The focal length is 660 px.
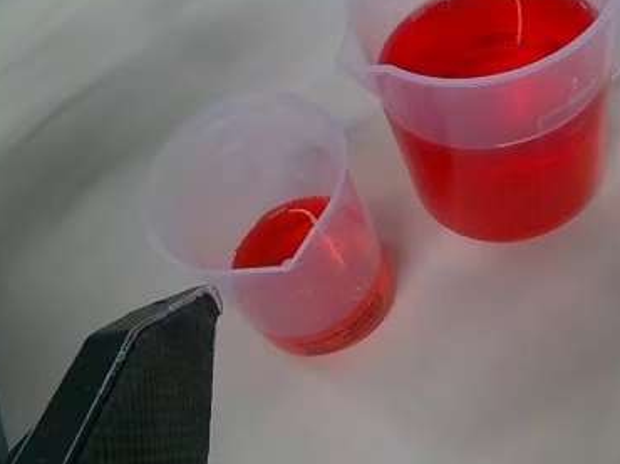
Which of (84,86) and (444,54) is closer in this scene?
(444,54)

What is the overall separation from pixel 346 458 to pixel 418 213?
4.30 inches

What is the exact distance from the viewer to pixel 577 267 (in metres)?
0.253

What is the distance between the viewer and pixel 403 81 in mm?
222

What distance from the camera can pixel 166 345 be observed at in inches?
3.33

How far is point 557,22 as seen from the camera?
0.803 feet

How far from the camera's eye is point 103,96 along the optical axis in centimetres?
41.6

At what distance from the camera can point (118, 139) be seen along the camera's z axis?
0.392 metres

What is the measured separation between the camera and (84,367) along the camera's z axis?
2.96 inches

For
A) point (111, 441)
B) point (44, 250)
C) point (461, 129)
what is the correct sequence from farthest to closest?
point (44, 250) → point (461, 129) → point (111, 441)

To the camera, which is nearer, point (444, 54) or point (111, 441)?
point (111, 441)

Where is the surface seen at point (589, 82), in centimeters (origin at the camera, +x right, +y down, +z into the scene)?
(9.5, -5.1, 21.8)

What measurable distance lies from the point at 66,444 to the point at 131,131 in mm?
346

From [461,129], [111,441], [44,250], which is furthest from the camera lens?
[44,250]

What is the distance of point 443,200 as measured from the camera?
26.7 centimetres

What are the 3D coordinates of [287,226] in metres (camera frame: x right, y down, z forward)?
(-0.008, -0.002, 0.263)

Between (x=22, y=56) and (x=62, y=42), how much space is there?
0.096 feet

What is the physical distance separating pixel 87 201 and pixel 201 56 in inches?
4.36

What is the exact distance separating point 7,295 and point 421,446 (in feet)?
0.754

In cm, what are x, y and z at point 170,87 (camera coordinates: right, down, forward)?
(-8.1, -8.5, 40.1)

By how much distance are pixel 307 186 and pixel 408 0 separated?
8.4cm

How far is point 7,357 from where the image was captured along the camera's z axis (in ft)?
1.089

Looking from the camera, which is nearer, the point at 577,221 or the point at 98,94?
the point at 577,221
